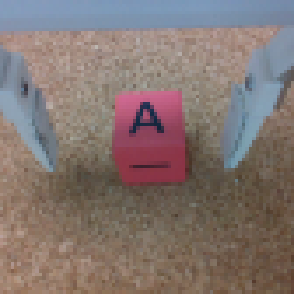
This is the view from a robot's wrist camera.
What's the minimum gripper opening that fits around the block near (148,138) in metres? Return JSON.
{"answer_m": 0.032}
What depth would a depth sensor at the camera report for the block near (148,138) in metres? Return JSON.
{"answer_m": 0.165}
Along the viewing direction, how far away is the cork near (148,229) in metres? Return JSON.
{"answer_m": 0.180}
